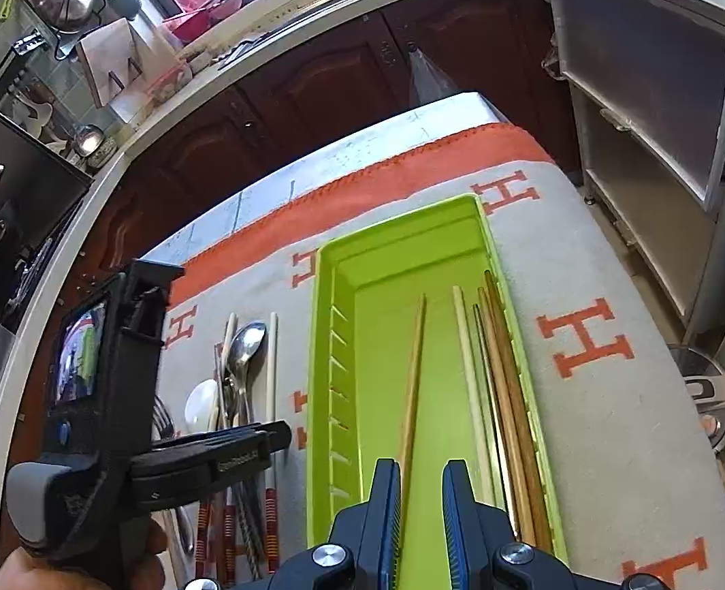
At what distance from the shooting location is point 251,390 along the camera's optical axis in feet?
1.037

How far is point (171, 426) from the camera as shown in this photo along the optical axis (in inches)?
13.35

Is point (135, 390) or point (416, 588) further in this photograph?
point (416, 588)

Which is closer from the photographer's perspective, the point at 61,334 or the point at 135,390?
the point at 135,390

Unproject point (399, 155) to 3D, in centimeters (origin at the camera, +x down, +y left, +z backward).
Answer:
(-14.6, -3.5, -41.9)

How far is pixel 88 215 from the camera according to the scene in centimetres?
77.2

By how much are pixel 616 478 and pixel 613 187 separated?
0.961 meters

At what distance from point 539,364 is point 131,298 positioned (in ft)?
0.700

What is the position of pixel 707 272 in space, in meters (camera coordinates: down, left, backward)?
(-0.069, -0.576, -0.534)

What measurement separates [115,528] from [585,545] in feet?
0.715

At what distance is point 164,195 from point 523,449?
1138mm

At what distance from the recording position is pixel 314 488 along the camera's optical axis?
7.52 inches

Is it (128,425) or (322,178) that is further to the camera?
(322,178)

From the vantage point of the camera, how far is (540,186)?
0.308m

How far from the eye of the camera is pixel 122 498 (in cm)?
12.8

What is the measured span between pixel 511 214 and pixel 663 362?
0.158 metres

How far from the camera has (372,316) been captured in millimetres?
300

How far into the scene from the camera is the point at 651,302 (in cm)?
82.9

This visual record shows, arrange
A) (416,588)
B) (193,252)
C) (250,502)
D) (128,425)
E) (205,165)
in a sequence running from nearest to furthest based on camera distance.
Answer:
(128,425), (416,588), (250,502), (193,252), (205,165)

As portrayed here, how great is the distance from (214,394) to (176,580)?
6.06 inches

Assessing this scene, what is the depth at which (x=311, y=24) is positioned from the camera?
2.599 feet

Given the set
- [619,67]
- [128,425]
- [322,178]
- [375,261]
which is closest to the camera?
[128,425]

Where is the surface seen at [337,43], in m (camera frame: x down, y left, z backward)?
(-0.583, 0.076, -0.836)
